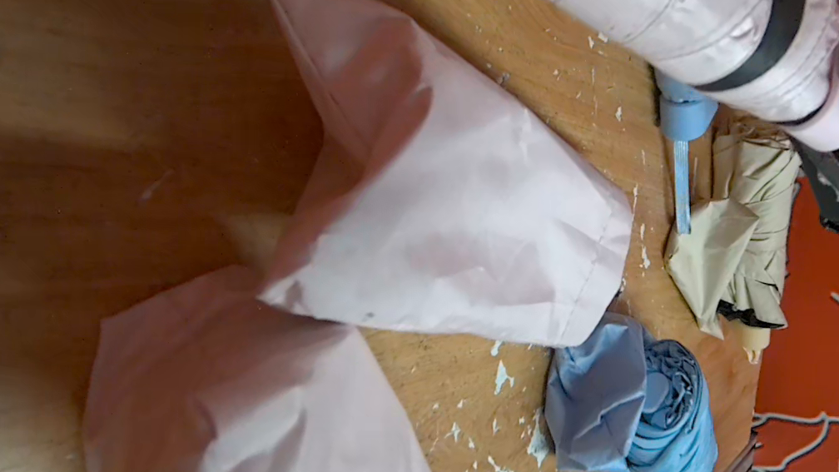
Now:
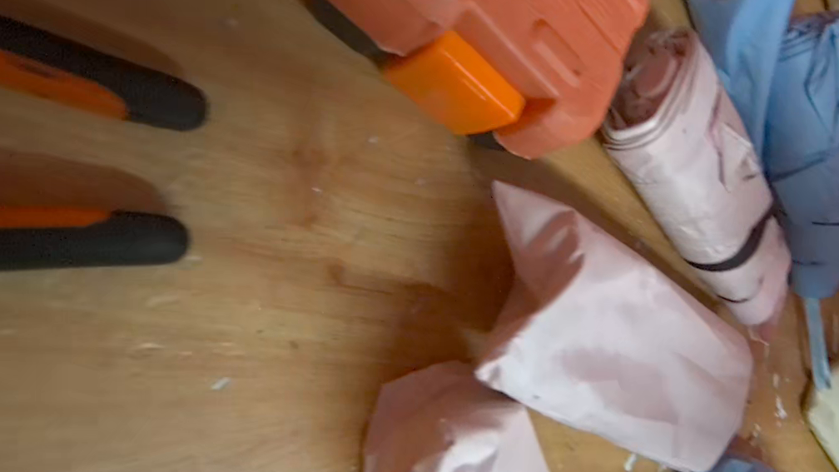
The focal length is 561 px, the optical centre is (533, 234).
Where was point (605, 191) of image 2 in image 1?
[451, 0]
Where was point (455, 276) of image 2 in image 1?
[221, 135]
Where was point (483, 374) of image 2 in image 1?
[274, 296]
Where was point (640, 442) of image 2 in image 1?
[512, 331]
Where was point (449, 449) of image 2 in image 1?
[209, 446]
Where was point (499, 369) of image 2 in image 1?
[301, 286]
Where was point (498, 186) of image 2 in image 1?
out of view
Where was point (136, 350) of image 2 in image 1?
out of view
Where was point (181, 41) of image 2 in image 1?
out of view
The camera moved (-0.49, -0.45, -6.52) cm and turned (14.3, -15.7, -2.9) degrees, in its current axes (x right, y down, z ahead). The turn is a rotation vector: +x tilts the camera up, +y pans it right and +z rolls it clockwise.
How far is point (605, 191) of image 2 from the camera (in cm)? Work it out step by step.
Match in image 1: (451, 0)
Lens distortion: small, but non-square pixels can throw off triangulation
Estimated depth: about 26.7 cm
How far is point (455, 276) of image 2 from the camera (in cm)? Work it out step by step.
Match in image 1: (221, 135)
Lens distortion: small
With the camera's turn undone = (221, 135) rotated by (-14.3, 15.7, 2.9) degrees = (404, 269)
Parallax in x = 404 - 455 = -51 px
Pixels from centre = 404 - 533 = -129 px
Depth = (focal length * move right - pixels from centre * move ahead) / parallax = (561 * (-0.49) - (-129) * (-6.52)) / (-51) = (-274.89 - 841.08) / (-51) = -1115.97 / (-51) = 21.9 cm
